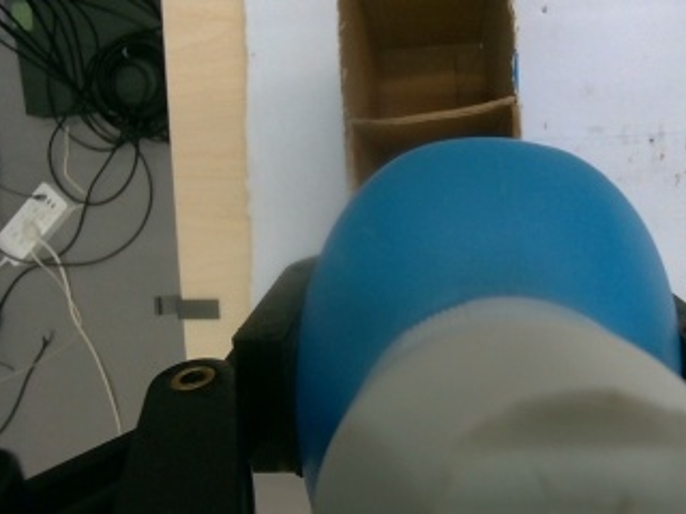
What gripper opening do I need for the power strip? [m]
0.104 m
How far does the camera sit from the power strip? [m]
1.171 m
